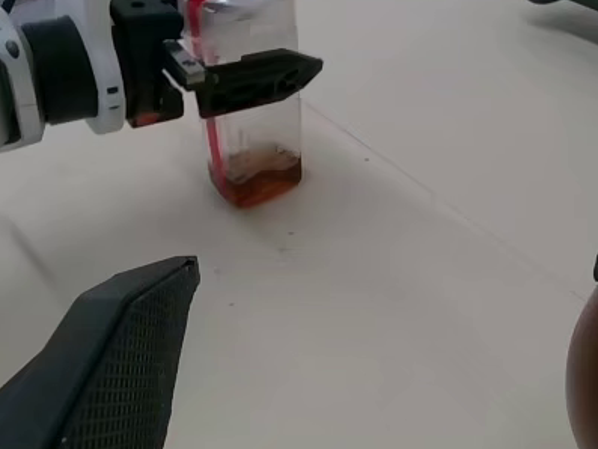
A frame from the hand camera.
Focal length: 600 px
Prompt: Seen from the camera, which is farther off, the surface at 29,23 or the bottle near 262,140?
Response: bottle near 262,140

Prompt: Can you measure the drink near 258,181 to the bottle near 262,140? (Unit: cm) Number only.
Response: 2.9

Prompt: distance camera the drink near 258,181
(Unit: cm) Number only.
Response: 36.5

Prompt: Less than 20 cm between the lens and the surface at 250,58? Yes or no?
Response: No

